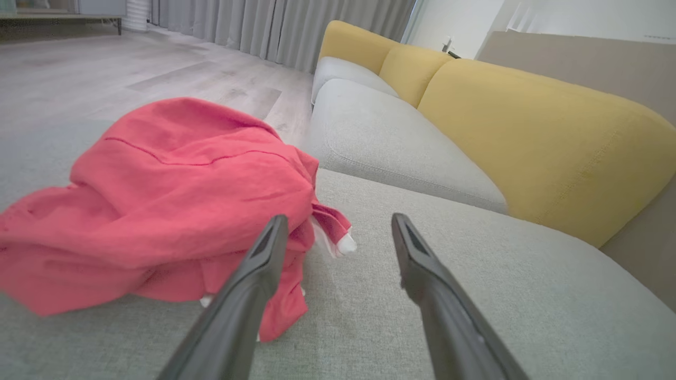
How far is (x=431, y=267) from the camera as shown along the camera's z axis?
77 millimetres

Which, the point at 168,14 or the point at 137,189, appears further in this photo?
the point at 168,14

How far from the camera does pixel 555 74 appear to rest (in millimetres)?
1063

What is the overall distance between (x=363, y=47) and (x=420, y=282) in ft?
9.331

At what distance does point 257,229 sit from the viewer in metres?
0.137

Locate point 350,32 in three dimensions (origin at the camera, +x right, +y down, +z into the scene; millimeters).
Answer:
(120, -1621, 2436)

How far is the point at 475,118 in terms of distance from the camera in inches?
40.50

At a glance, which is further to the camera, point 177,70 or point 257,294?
point 177,70

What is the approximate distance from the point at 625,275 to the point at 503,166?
45.4 centimetres

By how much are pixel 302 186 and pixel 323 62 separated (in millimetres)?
2336

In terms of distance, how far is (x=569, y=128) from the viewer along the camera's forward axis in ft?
2.169

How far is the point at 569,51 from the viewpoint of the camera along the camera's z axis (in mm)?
1027

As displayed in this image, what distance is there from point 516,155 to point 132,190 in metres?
0.948

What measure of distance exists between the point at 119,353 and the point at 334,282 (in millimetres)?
148

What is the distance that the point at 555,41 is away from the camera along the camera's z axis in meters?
1.097

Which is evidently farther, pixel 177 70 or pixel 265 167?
pixel 177 70

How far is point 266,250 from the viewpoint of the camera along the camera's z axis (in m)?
0.083

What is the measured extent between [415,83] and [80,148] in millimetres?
1740

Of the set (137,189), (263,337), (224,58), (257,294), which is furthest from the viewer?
(224,58)

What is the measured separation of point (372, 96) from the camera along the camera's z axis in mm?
1173

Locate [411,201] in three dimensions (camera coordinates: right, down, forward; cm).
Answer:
(11.5, 0.0, 40.6)

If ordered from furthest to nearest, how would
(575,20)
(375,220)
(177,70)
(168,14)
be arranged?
(168,14), (177,70), (575,20), (375,220)

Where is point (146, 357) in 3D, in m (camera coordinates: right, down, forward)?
(-0.111, 0.090, 0.143)
